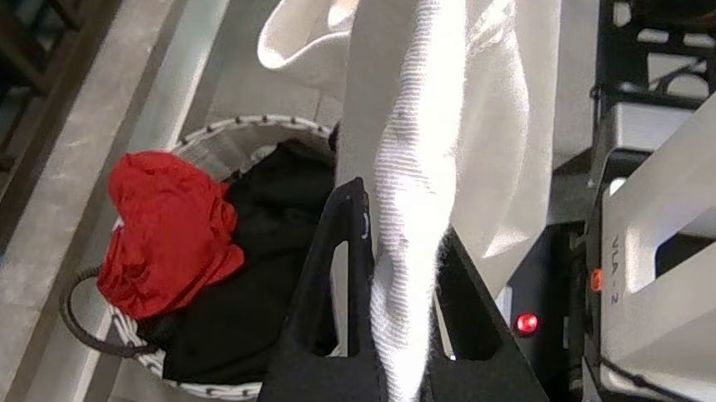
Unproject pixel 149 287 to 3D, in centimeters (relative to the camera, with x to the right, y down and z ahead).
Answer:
(-24.3, 10.1, 61.8)

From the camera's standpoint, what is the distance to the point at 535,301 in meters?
0.638

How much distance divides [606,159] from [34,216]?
2.337 feet

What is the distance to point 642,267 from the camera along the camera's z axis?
0.443 m

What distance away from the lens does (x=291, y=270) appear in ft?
2.071

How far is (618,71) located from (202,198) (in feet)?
1.515

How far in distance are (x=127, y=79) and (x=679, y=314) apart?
30.35 inches

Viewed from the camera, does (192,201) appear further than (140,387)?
No

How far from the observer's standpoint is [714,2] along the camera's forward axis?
1.687ft

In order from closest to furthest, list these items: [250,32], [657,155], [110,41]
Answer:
[657,155] < [110,41] < [250,32]

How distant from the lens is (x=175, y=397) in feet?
2.917

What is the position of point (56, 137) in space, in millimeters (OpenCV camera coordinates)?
(-438, -92, 767)

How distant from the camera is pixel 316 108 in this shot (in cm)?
108.7

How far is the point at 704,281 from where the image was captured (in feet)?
1.074

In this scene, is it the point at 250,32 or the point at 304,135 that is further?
the point at 250,32

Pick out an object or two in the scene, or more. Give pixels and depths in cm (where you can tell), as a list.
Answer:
- red cloth [165,237]: 60.5 cm
- laundry basket [266,121]
- black garment [247,286]: 61.7 cm

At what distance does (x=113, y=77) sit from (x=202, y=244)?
1.224 feet

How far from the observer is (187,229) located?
609mm
